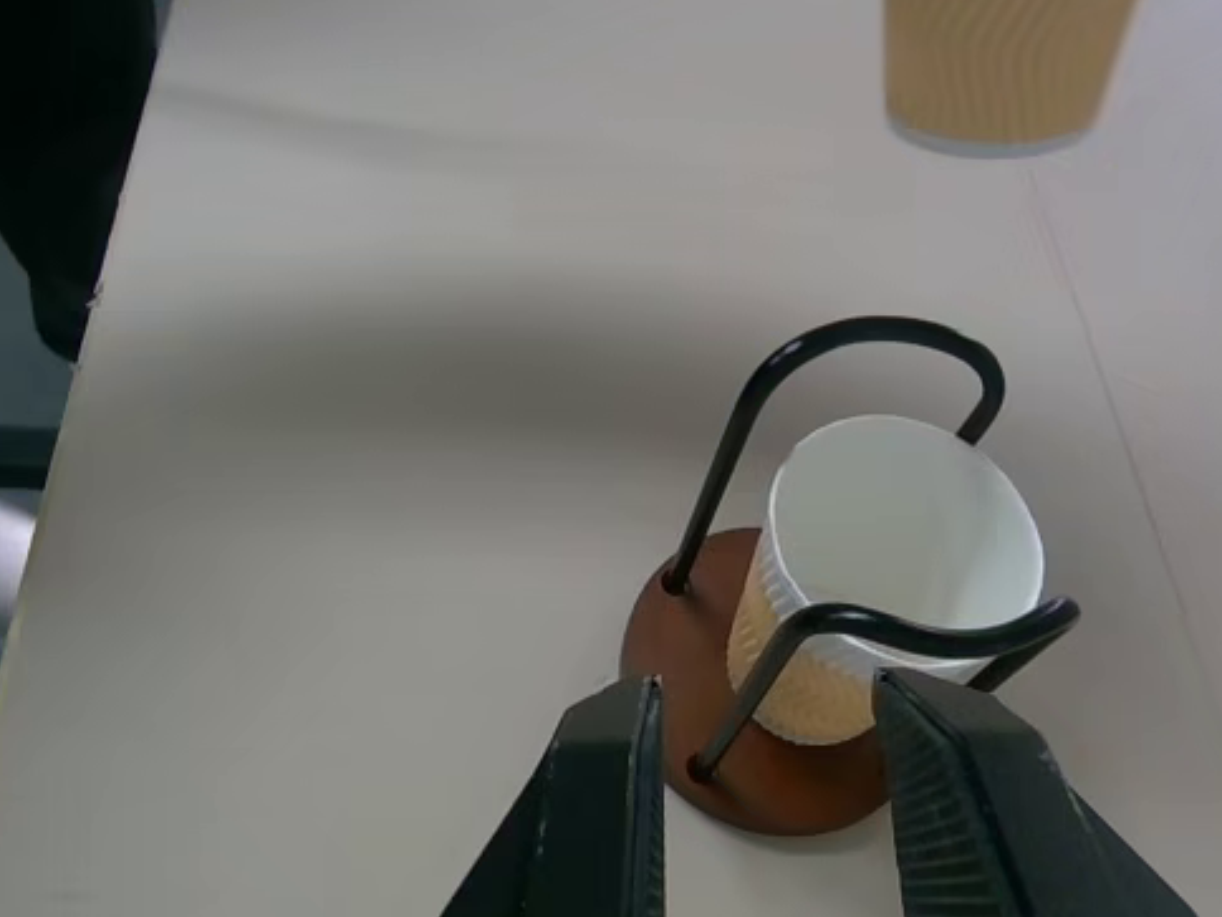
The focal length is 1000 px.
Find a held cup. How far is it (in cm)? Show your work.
Location: (1008, 59)
Edge pixels: (884, 61), (1117, 61)
Size in pixels = 1117 − 884 = 233 px
Actual size ≈ 5.6 cm
Distance = focal length × actual size / size in pixels = 1000 × 5.6 / 233 = 24.0 cm
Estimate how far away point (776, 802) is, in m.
0.303
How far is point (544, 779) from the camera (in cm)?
7.9
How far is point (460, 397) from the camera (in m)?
0.354
